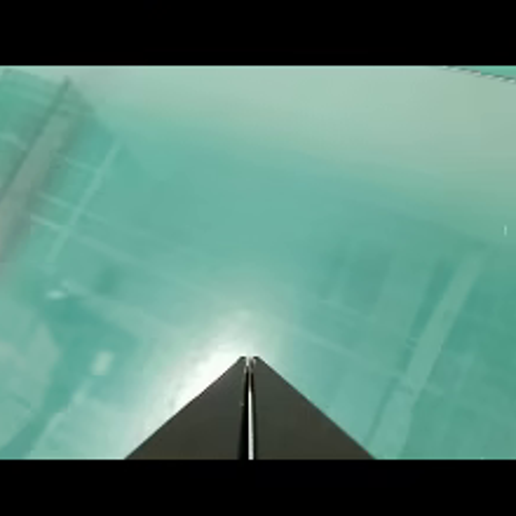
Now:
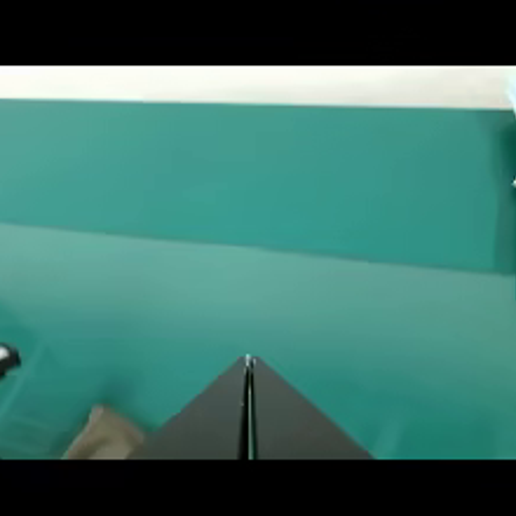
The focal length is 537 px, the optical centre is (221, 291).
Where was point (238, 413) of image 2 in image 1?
on the gripper
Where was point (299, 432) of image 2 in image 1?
on the gripper
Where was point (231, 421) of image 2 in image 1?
on the gripper
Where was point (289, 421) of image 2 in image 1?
on the gripper
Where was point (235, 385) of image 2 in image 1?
on the gripper
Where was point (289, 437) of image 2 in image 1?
on the gripper
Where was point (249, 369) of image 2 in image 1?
on the gripper
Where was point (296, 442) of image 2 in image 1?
on the gripper
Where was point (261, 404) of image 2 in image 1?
on the gripper
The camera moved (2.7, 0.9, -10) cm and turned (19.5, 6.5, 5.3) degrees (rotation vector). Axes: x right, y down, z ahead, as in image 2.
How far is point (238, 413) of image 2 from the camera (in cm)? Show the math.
Same point in image 1: it moves with the camera, so can't triangulate
Estimated depth ≈ 12.5 cm
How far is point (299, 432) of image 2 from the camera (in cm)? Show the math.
Same point in image 1: it moves with the camera, so can't triangulate
Estimated depth ≈ 11.6 cm
